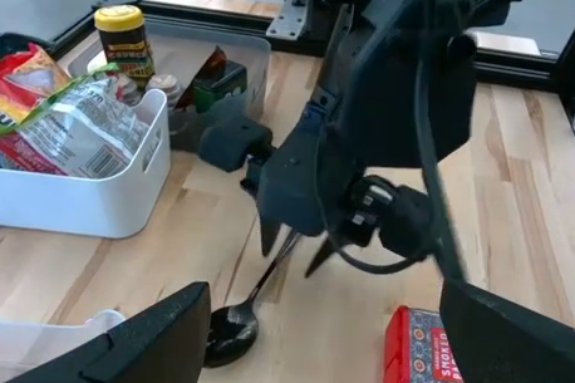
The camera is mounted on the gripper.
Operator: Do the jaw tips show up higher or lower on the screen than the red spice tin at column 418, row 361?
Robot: higher
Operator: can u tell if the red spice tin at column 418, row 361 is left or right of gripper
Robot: right
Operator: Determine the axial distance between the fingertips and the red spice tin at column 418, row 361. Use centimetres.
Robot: 12.8
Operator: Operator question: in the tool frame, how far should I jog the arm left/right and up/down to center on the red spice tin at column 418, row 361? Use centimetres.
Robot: 7.5 to the right / 12.2 down
